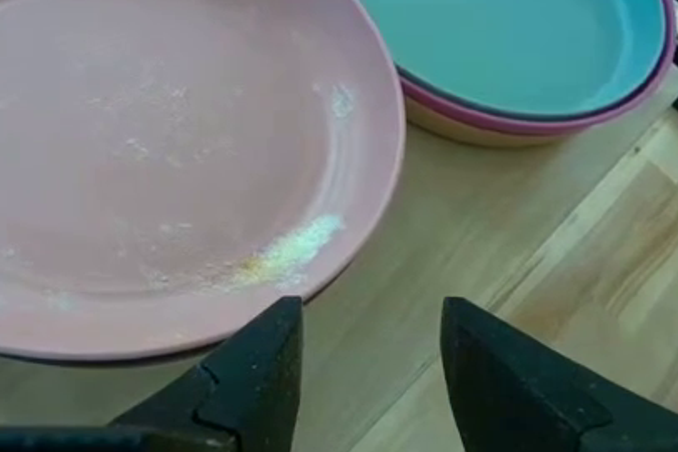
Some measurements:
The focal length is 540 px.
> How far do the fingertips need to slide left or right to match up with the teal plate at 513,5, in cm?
9.3 cm right.
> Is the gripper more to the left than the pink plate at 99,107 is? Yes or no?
No.
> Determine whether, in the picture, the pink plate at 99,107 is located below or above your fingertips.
Above.
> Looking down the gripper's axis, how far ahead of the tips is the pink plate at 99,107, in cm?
9.8 cm.
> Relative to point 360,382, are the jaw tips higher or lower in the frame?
Higher.
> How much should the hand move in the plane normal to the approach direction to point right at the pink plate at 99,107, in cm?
9.3 cm left; 3.1 cm up.
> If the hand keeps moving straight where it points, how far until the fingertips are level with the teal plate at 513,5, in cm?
23.3 cm.
